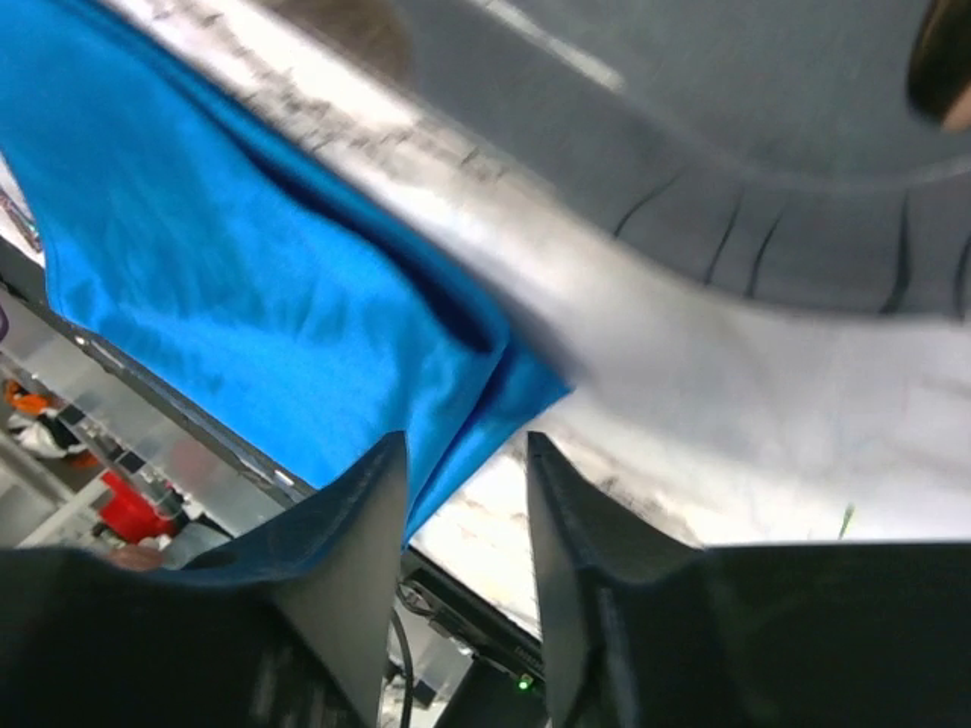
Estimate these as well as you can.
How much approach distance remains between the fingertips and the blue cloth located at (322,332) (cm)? 6.0 centimetres
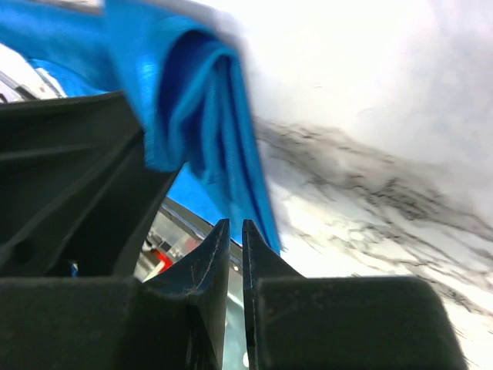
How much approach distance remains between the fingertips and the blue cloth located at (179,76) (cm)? 0.8 centimetres
